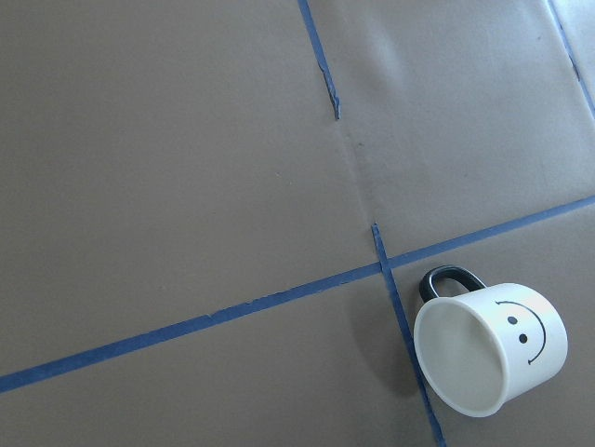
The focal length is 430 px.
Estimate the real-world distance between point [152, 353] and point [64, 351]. Approx. 5.6 centimetres.
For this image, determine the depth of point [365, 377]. Approx. 36.5 centimetres.
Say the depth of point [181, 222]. Approx. 33.4 centimetres.
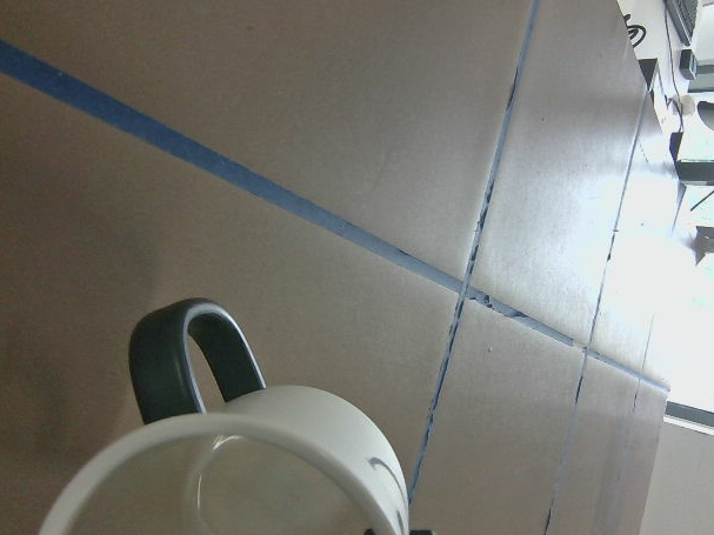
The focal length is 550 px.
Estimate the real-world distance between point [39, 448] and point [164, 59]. Approx. 16.0 centimetres.
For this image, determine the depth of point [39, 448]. Approx. 20.7 centimetres.
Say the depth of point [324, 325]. Approx. 32.1 centimetres.
